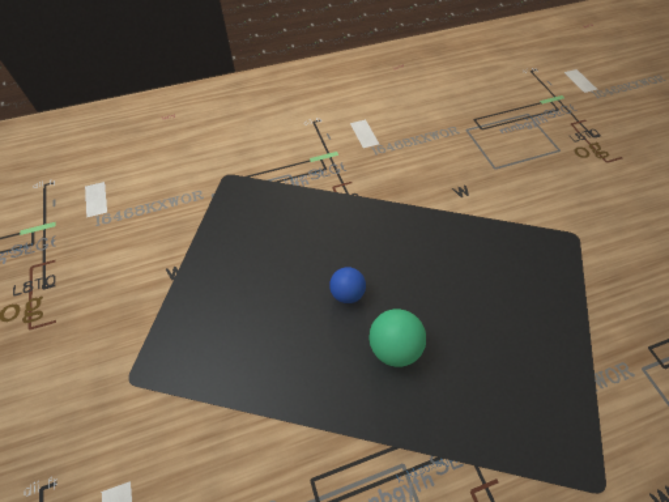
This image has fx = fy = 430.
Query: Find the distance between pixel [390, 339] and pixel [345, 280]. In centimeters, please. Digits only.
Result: 8.2
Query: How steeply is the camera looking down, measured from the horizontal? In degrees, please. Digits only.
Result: 58
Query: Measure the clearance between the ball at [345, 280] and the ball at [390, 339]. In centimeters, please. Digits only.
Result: 3.2
